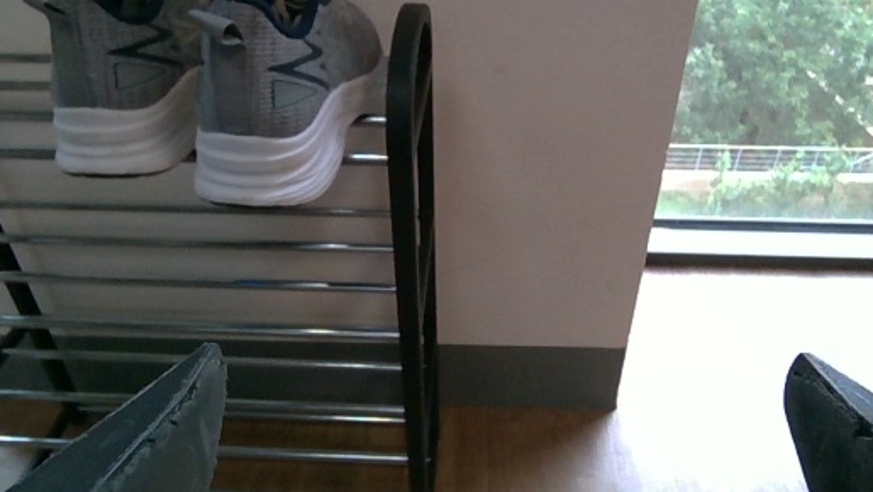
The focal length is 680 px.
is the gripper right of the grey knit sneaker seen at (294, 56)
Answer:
Yes
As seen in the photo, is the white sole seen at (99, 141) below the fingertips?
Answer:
No.
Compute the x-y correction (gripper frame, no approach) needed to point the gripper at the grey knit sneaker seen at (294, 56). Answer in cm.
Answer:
It's 10.2 cm left and 4.7 cm down.
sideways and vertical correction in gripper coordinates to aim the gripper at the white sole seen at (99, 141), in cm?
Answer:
It's 22.7 cm left and 9.7 cm down.
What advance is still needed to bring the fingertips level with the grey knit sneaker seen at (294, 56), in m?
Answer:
0.315 m.
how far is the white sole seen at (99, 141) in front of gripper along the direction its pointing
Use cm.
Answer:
Looks like 30.6 cm.
